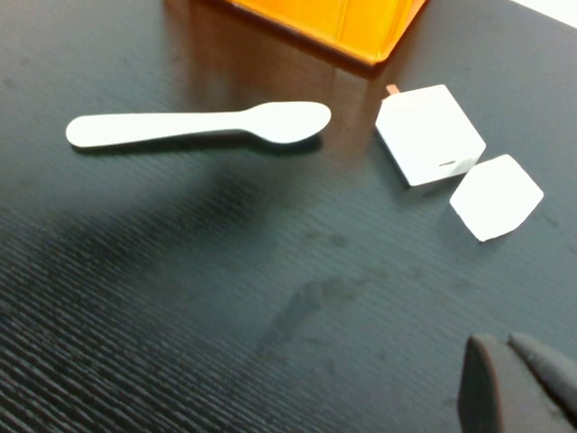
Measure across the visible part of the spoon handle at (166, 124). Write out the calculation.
True size ≈ 10.4 cm
Opposite edges: (66, 133), (238, 119)
Size in the image = sqrt((238 - 66)^2 + (133 - 119)^2) = 173 px
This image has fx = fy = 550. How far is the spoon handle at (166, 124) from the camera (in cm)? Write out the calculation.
Distance = focal length * true size / size in the image = 550 * 10.4 / 173 = 33.1 cm
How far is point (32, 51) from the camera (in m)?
0.36
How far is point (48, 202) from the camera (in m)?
0.30
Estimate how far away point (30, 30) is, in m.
0.38
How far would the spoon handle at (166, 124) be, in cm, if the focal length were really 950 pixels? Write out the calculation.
Distance = focal length * true size / size in the image = 950 * 10.4 / 173 = 57.1 cm
